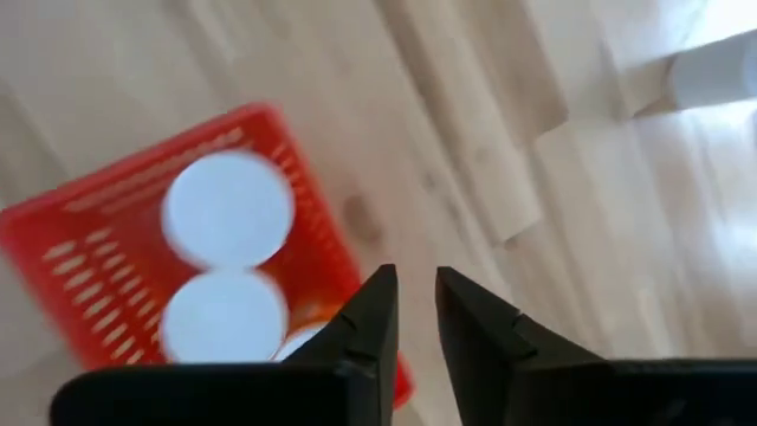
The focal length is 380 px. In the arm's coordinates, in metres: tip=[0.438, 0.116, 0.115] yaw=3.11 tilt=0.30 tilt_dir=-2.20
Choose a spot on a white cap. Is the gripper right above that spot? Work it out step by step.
White cap: pixel (230, 200)
Where the gripper would land: (366, 223)
Gap right in the picture ≈ -0.062 m
Gap up in the picture ≈ 0.019 m
Picture right, in the arm's axes = (cos(yaw), sin(yaw)) = (cos(3.11), sin(3.11)) = (-1.000, 0.032)
Picture up, in the arm's axes = (-sin(yaw), cos(yaw)) = (-0.032, -1.000)
Move = gap right · picture right + gap up · picture up = -0.062 · (-1.000, 0.032) + 0.019 · (-0.032, -1.000) = (0.061, -0.021) m
New position = tip + move = (0.438, 0.116) + (0.061, -0.021) = (0.499, 0.095) m
Length of the move = √(0.061² + (-0.021)²) = 0.065 m
Lined up (within 0.02 m)? 0.065 ≥ 0.02, so no
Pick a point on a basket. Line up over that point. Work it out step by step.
Basket: pixel (103, 271)
Where the gripper would land: (366, 223)
Gap right in the picture ≈ -0.126 m
Gap up in the picture ≈ -0.016 m
Picture right, in the arm's axes = (cos(yaw), sin(yaw)) = (cos(3.11), sin(3.11)) = (-1.000, 0.032)
Picture up, in the arm's axes = (-sin(yaw), cos(yaw)) = (-0.032, -1.000)
Move = gap right · picture right + gap up · picture up = -0.126 · (-1.000, 0.032) + (-0.016) · (-0.032, -1.000) = (0.127, 0.012) m
New position = tip + move = (0.438, 0.116) + (0.127, 0.012) = (0.565, 0.128) m
Length of the move = √(0.127² + 0.012²) = 0.128 m
Already lined up (within 0.02 m)? 0.128 ≥ 0.02, so no
